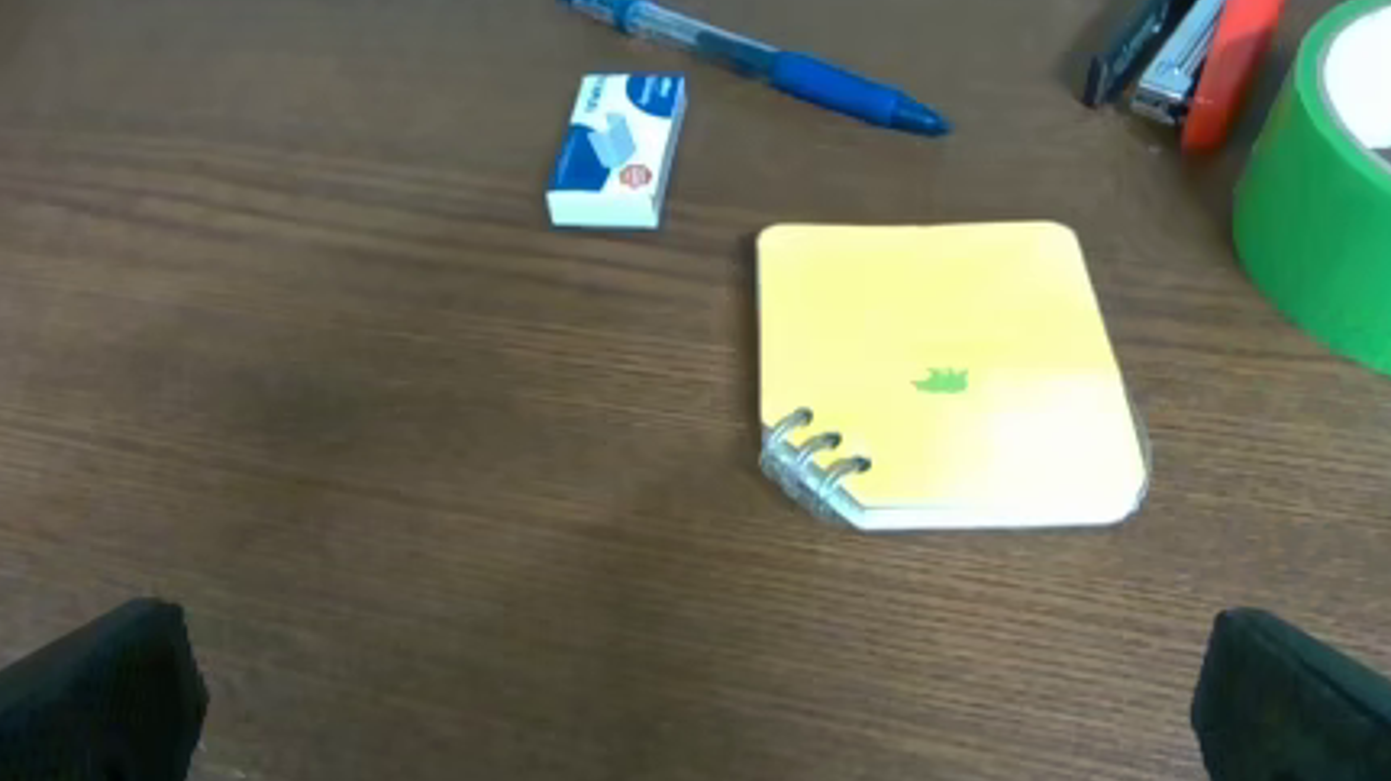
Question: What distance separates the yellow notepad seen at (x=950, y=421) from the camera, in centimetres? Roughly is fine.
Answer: 23

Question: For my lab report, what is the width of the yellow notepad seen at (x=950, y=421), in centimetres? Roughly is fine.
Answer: 8

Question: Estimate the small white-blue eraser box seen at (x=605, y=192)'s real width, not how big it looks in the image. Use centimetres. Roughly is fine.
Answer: 3

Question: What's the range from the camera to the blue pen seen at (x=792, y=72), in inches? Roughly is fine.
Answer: 13

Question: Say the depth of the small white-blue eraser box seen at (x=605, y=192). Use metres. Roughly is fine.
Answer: 0.28

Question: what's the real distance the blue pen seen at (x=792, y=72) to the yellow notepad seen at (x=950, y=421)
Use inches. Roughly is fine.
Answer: 5

